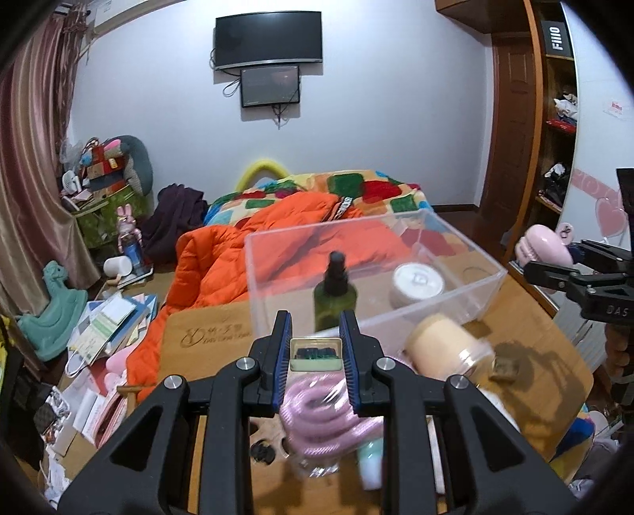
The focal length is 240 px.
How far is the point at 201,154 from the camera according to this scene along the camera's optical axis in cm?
150.9

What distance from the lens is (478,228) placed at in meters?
1.957

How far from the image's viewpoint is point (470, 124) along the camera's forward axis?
176.6cm

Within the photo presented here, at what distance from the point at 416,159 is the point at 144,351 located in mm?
2214

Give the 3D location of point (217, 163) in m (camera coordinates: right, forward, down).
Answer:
(-0.727, 1.579, -0.677)

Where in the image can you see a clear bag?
(325, 412)

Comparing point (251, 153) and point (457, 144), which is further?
point (457, 144)

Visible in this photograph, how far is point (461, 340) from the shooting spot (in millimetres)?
164

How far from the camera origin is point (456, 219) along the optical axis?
2.102 meters

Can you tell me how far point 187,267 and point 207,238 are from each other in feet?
0.229

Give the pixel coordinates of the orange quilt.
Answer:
(238, 254)

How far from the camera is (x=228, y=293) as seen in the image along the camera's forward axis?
0.330 meters

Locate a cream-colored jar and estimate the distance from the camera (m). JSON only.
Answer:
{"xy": [448, 349], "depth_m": 0.164}

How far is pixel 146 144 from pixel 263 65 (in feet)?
3.331

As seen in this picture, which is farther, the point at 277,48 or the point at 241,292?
the point at 277,48

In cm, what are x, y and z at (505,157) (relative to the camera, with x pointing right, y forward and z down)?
(177.1, 164.4, -93.2)

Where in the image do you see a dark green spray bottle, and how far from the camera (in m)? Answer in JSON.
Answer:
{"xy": [335, 295], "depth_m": 0.213}

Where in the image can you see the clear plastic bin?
[456,285]

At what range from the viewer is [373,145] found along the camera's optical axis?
1766 mm

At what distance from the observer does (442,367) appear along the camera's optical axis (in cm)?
15.8

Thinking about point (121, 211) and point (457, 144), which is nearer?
point (121, 211)

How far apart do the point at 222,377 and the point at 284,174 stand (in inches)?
70.88

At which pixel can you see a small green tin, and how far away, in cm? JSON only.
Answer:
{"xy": [316, 353], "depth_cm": 10.8}
